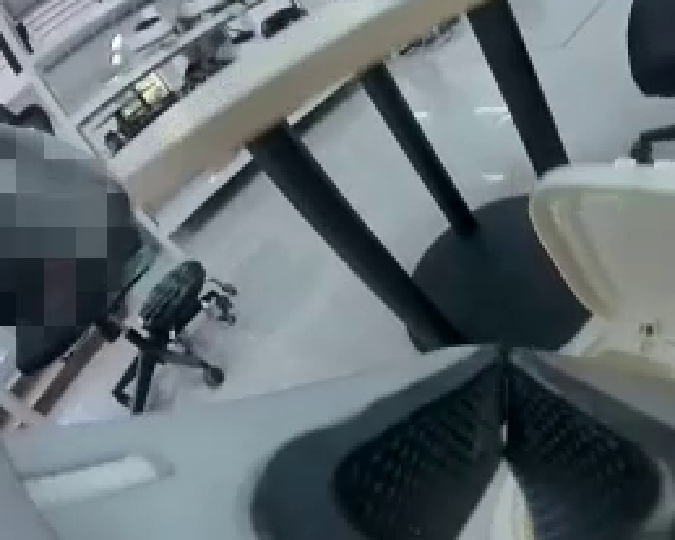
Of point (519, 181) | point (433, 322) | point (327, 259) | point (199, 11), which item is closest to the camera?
point (433, 322)

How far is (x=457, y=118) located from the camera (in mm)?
1584

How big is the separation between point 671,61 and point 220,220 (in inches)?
95.99

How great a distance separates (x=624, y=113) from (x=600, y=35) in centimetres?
77.6

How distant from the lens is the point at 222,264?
80.25 inches

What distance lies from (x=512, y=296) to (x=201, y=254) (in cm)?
186.4

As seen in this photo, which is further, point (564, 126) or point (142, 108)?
point (142, 108)

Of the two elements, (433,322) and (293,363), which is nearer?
(433,322)

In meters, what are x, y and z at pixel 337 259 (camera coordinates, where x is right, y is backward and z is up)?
(-0.001, -1.432, 0.035)

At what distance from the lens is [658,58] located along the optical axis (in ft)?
1.268

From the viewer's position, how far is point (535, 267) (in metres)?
0.833

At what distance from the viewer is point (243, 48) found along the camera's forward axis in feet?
8.044

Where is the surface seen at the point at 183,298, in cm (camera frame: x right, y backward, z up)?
(-53.7, -149.2, -10.9)

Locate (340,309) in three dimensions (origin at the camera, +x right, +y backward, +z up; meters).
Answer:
(0.006, -1.255, -0.117)

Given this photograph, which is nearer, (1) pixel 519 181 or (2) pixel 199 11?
(1) pixel 519 181

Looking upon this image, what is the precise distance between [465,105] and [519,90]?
124.0 cm

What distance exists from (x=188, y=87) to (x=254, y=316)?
1678 mm

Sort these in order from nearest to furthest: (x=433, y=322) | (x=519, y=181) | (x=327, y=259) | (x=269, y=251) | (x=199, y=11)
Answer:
1. (x=433, y=322)
2. (x=519, y=181)
3. (x=327, y=259)
4. (x=269, y=251)
5. (x=199, y=11)

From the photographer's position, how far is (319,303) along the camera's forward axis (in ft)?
4.387

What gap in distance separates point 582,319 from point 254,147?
0.662m

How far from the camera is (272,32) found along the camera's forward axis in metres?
2.521

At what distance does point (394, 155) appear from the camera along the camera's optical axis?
66.79 inches

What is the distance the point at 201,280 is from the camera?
154.3 centimetres
